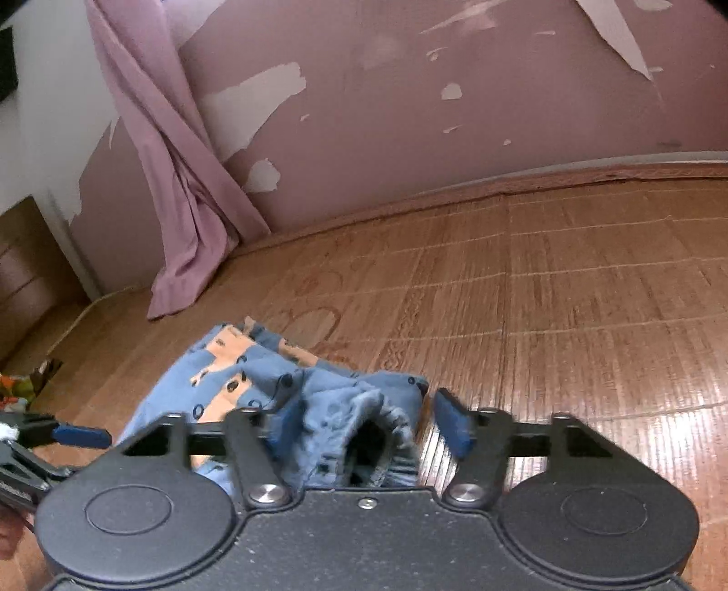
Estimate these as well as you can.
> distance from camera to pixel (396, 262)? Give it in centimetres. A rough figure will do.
32 cm
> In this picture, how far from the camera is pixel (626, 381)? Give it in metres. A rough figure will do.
0.14 m
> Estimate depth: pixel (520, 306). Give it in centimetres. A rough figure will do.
22 cm
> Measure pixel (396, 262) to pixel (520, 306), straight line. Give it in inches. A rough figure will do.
5 in
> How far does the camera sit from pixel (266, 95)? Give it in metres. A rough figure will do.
0.46 m
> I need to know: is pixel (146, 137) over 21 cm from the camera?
yes
